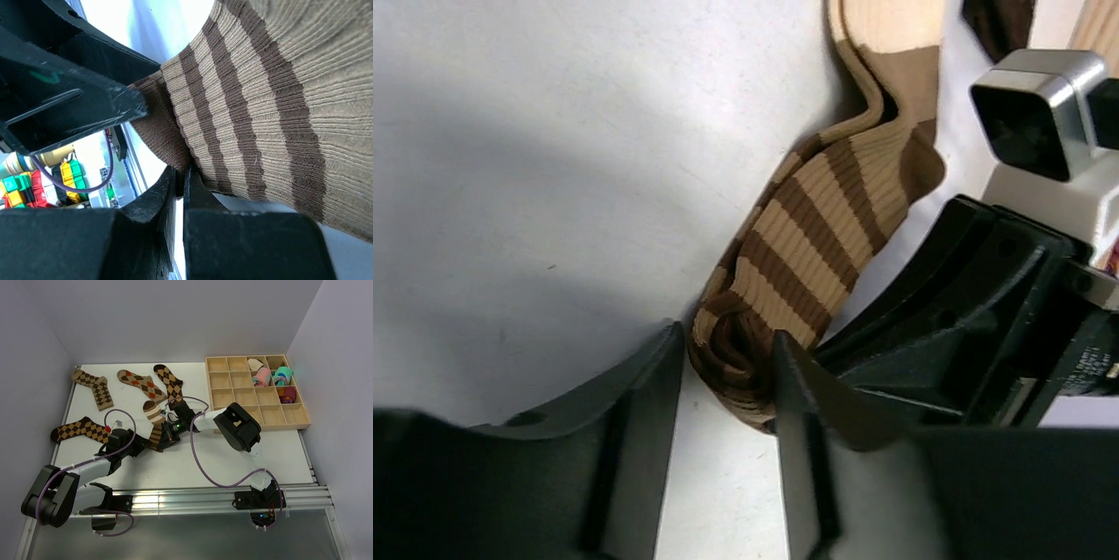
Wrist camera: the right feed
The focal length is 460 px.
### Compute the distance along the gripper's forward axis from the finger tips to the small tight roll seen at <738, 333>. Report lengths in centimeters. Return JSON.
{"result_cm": 0.7}

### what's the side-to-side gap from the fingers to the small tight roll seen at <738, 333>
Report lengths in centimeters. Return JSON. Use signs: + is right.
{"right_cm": 0.4}

